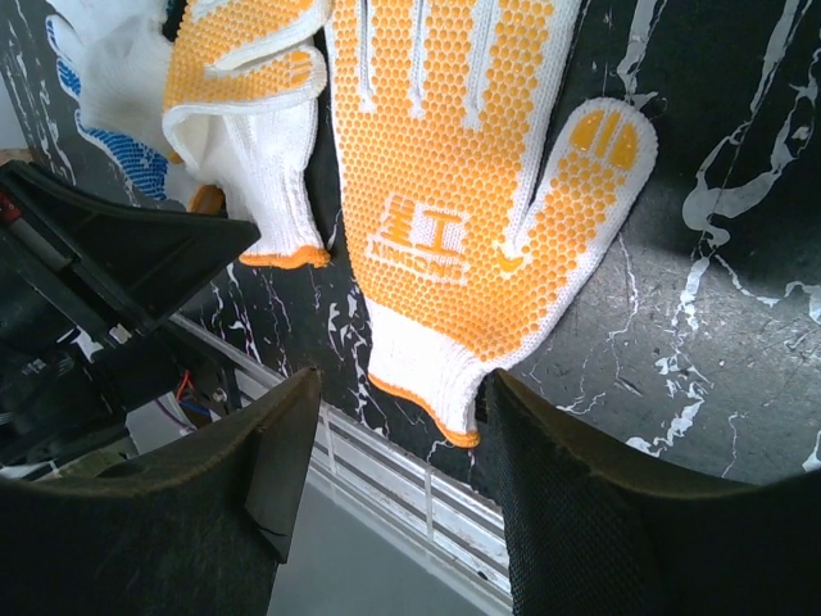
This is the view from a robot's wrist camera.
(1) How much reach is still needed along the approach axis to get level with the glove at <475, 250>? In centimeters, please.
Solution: 7.4 cm.
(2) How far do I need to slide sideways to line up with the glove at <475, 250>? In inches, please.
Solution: Right 1.1 in.
